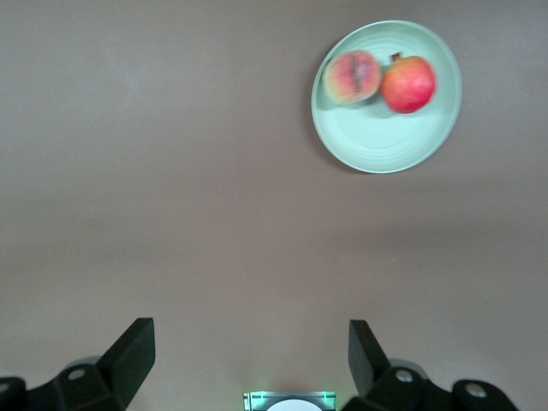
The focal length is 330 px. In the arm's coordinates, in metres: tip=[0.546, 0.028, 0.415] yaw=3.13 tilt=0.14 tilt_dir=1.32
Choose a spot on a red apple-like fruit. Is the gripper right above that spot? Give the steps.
Red apple-like fruit: at (353, 76)
Going straight down, the gripper lands at: (275, 179)
Offset right in the picture ~ 0.109 m
Offset up in the picture ~ 0.156 m
Picture right, in the arm's axes = (cos(yaw), sin(yaw)) = (cos(3.13), sin(3.13)) = (-1.000, 0.012)
Picture up, in the arm's axes = (-sin(yaw), cos(yaw)) = (-0.012, -1.000)
Move = offset right * picture right + offset up * picture up = 0.109 * (-1.000, 0.012) + 0.156 * (-0.012, -1.000) = (-0.111, -0.155) m
Goal = tip + move = (0.546, 0.028) + (-0.111, -0.155) = (0.435, -0.127) m
Length of the move = sqrt((-0.111)**2 + (-0.155)**2) = 0.191 m
Lined up (within 0.02 m)? 0.191 >= 0.02, so no
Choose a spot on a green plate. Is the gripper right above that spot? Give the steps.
Green plate: at (373, 139)
Going straight down, the gripper lands at: (275, 179)
Offset right in the picture ~ 0.160 m
Offset up in the picture ~ 0.068 m
Picture right, in the arm's axes = (cos(yaw), sin(yaw)) = (cos(3.13), sin(3.13)) = (-1.000, 0.012)
Picture up, in the arm's axes = (-sin(yaw), cos(yaw)) = (-0.012, -1.000)
Move = offset right * picture right + offset up * picture up = 0.160 * (-1.000, 0.012) + 0.068 * (-0.012, -1.000) = (-0.161, -0.066) m
Goal = tip + move = (0.546, 0.028) + (-0.161, -0.066) = (0.385, -0.038) m
Length of the move = sqrt((-0.161)**2 + (-0.066)**2) = 0.174 m
Lined up (within 0.02 m)? 0.174 >= 0.02, so no
